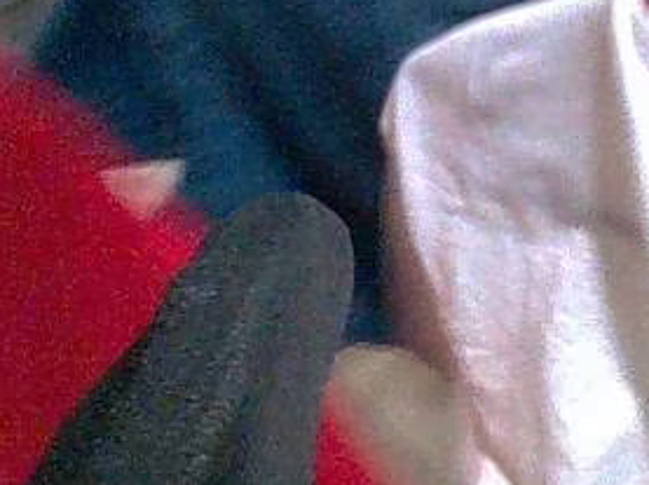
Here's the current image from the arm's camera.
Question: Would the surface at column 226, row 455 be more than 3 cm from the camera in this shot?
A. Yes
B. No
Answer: A. Yes

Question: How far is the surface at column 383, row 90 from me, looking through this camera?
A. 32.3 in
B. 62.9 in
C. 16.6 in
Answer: C. 16.6 in

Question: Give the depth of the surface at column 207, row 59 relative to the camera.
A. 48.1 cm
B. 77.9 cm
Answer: A. 48.1 cm

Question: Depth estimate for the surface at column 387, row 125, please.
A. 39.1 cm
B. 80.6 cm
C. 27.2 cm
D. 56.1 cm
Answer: A. 39.1 cm

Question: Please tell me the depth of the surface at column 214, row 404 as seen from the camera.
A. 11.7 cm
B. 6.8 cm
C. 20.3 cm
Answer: B. 6.8 cm

